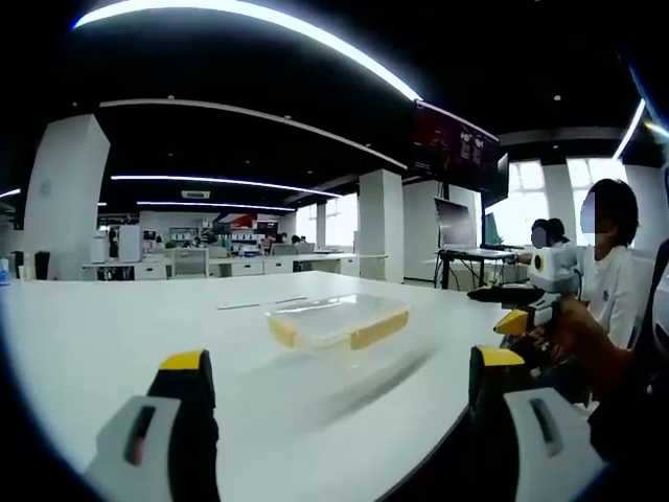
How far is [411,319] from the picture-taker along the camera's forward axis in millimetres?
483

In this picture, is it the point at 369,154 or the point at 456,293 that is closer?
the point at 456,293

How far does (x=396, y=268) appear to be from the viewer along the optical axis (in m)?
4.717

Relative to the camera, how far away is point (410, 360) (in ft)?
0.973

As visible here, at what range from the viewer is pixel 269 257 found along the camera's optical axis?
2961 millimetres

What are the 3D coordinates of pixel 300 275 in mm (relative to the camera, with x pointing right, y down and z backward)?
(-226, 144, -1242)

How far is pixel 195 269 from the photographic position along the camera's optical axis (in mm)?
2034

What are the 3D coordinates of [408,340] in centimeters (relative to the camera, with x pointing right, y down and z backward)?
(12.6, 16.7, -37.1)

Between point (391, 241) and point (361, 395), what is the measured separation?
456.4cm

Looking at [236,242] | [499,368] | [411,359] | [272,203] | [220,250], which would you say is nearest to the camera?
[499,368]

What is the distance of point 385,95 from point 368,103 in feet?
0.928

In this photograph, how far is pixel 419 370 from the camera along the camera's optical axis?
0.263 metres

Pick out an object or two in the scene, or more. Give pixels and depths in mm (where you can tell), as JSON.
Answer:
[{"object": "white table", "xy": [115, 335]}, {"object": "seated person", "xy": [606, 261]}, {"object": "clear storage box", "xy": [335, 320]}, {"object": "thin strip", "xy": [261, 304], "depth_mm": 616}, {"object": "monitor", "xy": [460, 225], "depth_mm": 995}]

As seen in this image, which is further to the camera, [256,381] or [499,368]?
[256,381]

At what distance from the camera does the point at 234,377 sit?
236mm

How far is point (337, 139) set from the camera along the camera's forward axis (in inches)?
133.48

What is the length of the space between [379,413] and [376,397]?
0.095ft

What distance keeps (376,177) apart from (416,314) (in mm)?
4596
